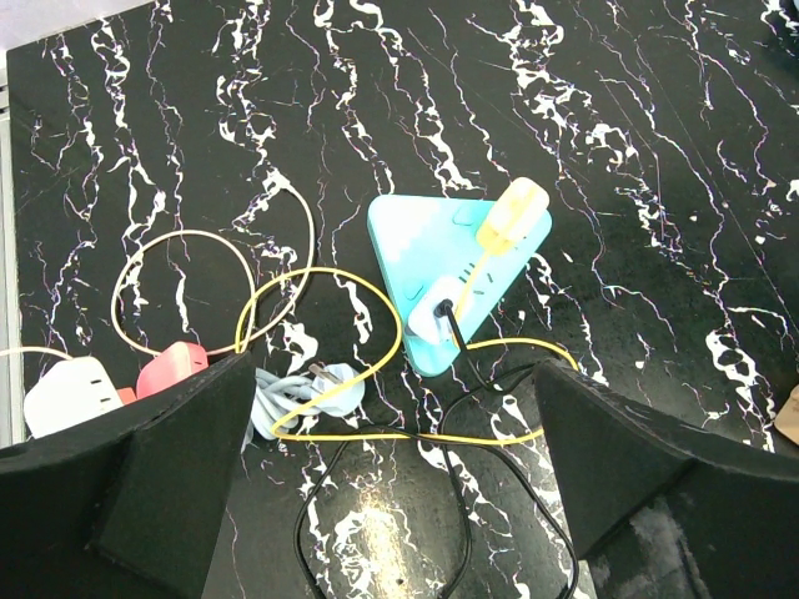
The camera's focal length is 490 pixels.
Prompt: Compute the norm of the vector from the yellow plug at pixel (519,206) to the white plug at pixel (76,392).
Response: 29.0 cm

Prompt: Whats the length of the yellow plug at pixel (519,206)
Response: 5.6 cm

Prompt: open gripper how much for the yellow plug at pixel (519,206)?
Response: 2.7 cm

